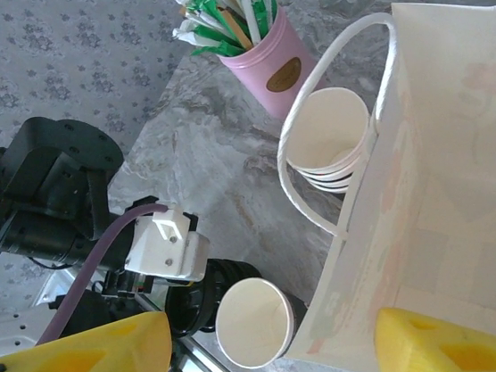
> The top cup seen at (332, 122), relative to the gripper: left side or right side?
right
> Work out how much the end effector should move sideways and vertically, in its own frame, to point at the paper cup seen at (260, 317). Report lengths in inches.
0.4 in to the left, 10.2 in down
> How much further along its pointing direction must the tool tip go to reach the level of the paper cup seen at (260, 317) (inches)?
about 10.5 in
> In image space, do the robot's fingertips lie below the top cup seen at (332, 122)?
yes
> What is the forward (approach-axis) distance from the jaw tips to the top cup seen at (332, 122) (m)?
about 0.309 m
